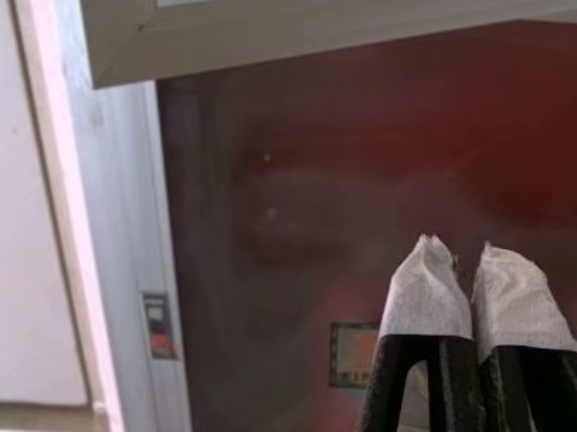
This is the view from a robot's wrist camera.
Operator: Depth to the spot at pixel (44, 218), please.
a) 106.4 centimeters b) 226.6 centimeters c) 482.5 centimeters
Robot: a
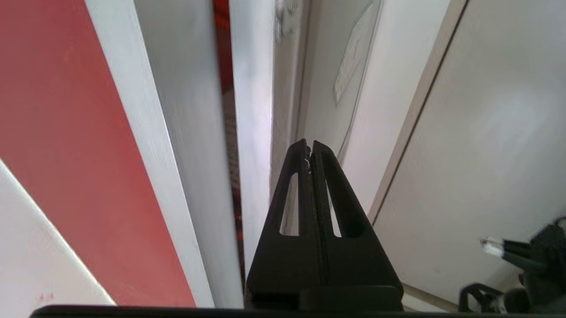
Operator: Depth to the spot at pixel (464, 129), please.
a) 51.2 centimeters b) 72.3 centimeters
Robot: b
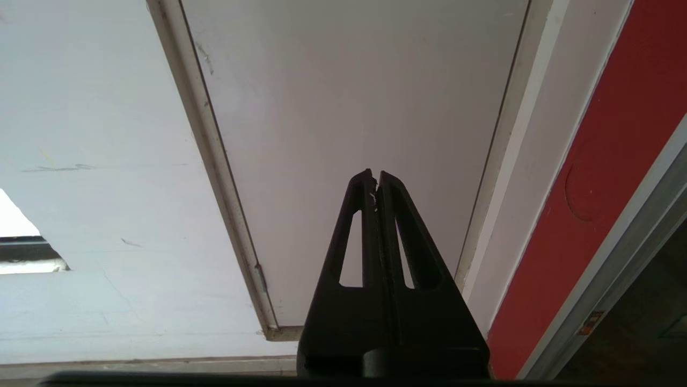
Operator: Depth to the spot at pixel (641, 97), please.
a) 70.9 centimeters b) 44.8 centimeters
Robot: b
